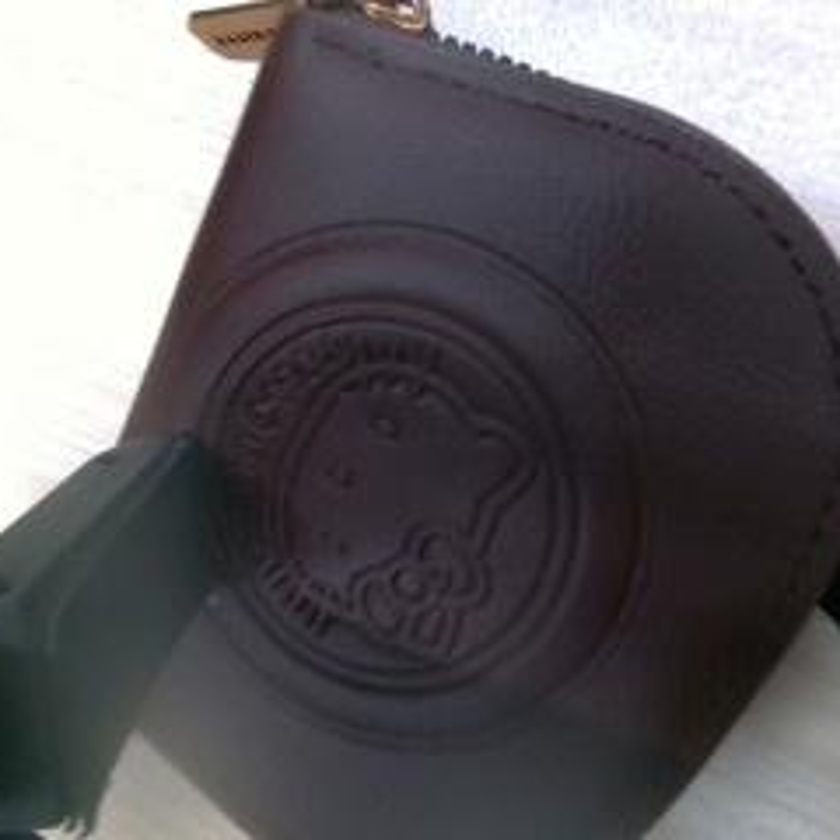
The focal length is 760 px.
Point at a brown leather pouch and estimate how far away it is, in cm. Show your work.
Pixel: (512, 362)
Endpoints: (151, 361), (811, 605)
Size in the image = sqrt((811 - 151)^2 + (605 - 361)^2) = 704 px
Physical size: about 8.5 cm
Distance from the camera = focal length * physical size / size in the image = 760 * 8.5 / 704 = 9.2 cm
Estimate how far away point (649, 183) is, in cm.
7.8
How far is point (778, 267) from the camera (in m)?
0.076
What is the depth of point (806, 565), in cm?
8.0
